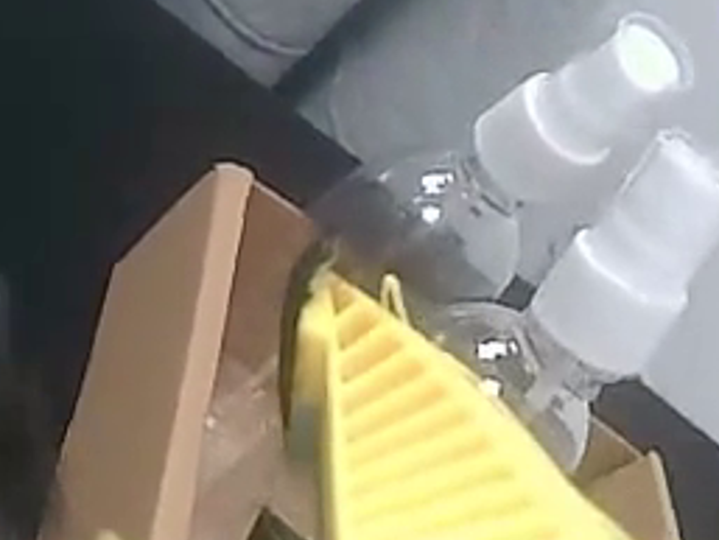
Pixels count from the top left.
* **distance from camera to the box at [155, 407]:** 0.25 metres
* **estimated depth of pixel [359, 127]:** 0.67 metres
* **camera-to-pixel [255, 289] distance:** 0.31 metres
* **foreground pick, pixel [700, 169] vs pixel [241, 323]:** pixel [700, 169]
